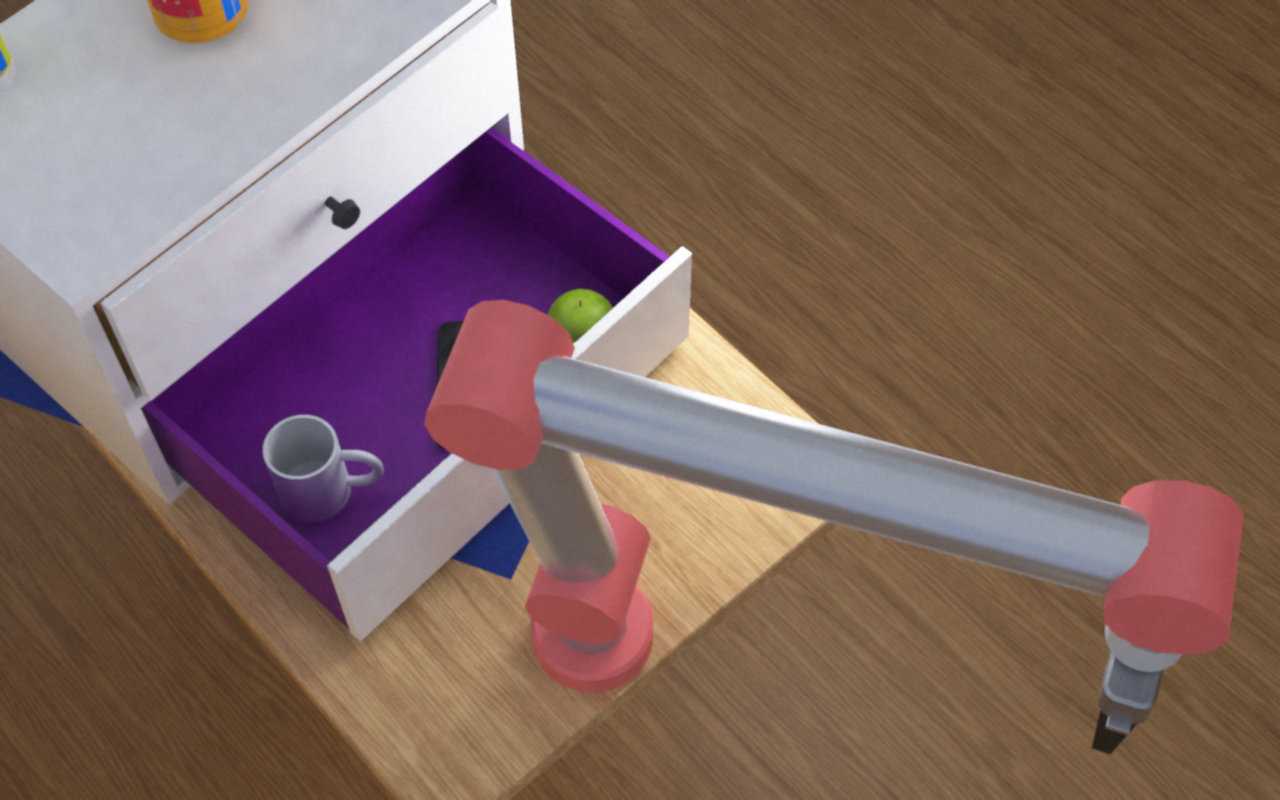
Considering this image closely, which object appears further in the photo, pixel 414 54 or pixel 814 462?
pixel 414 54

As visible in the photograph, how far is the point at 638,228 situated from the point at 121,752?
1.036m

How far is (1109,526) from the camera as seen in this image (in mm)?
1190

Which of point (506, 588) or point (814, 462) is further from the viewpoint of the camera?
point (506, 588)

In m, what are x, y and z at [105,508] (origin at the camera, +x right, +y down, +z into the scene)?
(-0.719, 0.146, 2.365)

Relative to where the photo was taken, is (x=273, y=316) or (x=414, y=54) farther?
(x=273, y=316)

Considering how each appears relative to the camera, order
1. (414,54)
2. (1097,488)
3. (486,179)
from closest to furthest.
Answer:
(414,54), (486,179), (1097,488)

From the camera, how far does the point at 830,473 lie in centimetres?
120.3

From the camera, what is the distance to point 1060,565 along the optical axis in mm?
1193

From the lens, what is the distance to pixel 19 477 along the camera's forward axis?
94.14 inches

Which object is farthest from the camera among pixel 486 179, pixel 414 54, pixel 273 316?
pixel 486 179

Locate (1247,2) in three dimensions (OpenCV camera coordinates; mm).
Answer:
(984, -644, 2845)

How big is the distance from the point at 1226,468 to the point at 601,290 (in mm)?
1061

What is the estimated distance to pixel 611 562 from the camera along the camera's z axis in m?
1.434

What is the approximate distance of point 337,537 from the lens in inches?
63.95

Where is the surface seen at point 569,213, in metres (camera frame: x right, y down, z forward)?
(-0.069, -0.183, 1.726)

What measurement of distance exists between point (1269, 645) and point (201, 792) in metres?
1.359

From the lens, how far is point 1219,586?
1.167 meters

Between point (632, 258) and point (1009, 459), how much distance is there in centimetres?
89.8

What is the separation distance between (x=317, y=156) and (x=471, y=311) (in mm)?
315

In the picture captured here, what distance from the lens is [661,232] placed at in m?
2.605

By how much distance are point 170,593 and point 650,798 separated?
0.686 m

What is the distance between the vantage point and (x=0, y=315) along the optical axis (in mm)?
1631
